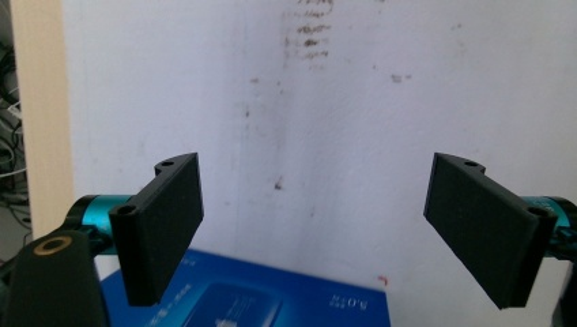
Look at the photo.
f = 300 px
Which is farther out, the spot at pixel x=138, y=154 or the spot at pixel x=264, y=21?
The spot at pixel x=138, y=154
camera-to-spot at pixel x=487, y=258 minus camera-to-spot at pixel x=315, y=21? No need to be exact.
Approx. -177 millimeters
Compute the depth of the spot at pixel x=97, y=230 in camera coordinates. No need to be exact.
Approx. 74 millimeters
